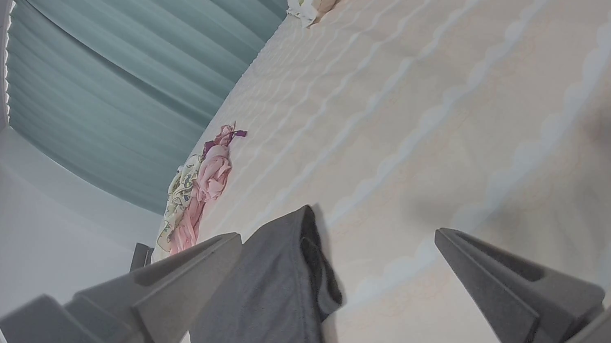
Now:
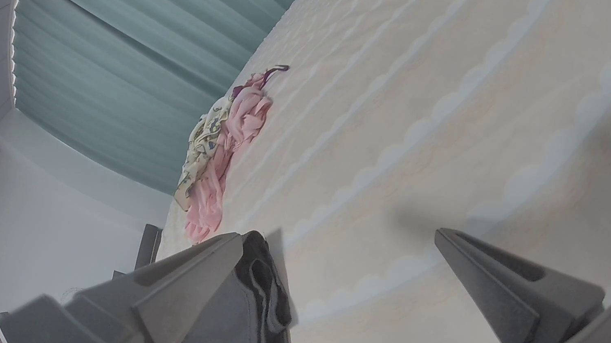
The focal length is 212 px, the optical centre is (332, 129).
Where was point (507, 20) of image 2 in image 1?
[360, 177]
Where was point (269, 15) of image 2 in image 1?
[250, 47]
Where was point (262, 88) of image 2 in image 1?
[227, 146]
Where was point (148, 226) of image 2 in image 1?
[138, 245]
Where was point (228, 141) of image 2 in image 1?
[200, 195]
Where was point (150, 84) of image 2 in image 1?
[138, 111]
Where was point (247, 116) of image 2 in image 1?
[211, 180]
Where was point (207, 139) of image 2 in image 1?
[182, 193]
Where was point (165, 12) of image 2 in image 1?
[151, 44]
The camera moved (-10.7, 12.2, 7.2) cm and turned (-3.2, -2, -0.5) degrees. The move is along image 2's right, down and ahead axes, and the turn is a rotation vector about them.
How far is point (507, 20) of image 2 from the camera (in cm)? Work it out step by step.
Match in image 1: (360, 177)
Lens distortion: too large to triangulate
Depth by eye ≈ 12.7 cm
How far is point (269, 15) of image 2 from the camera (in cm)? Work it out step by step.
Match in image 1: (250, 47)
Lens distortion: too large to triangulate
Depth by eye ≈ 137.0 cm
